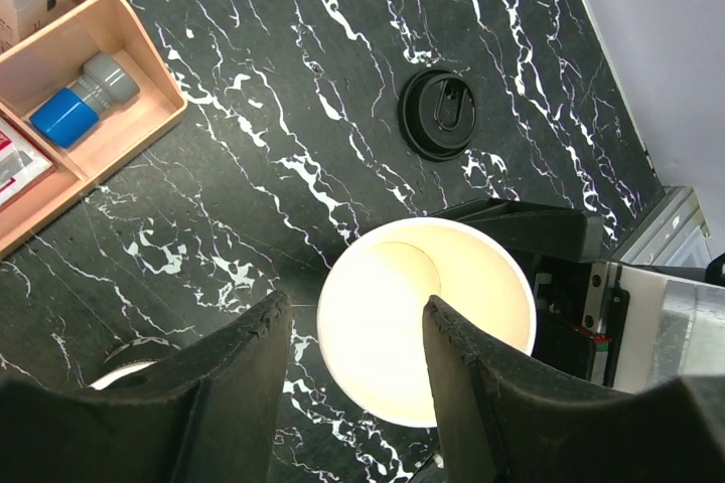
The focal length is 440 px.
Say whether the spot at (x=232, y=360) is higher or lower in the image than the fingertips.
lower
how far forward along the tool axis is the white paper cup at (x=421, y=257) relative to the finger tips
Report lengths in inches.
about 1.9 inches
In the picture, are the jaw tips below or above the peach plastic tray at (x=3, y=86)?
below
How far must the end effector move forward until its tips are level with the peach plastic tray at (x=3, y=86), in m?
about 0.129 metres
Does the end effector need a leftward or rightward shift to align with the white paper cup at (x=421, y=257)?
right
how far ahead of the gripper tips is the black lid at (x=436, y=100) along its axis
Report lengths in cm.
about 28.2 centimetres
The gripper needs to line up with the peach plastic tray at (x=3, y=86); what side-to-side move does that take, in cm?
left 18.8 centimetres
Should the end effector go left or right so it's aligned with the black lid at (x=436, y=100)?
right
